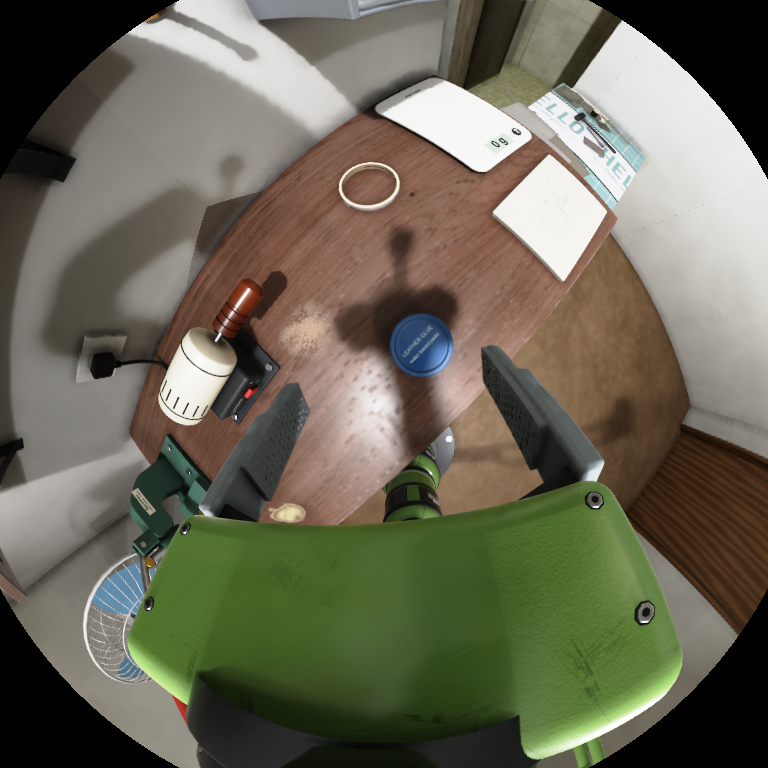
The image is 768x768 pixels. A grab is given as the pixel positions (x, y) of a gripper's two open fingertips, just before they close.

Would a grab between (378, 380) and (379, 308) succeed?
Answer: No

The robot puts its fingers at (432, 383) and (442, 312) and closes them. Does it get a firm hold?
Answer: Yes

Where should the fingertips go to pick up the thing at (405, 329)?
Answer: [[419, 380], [420, 308]]

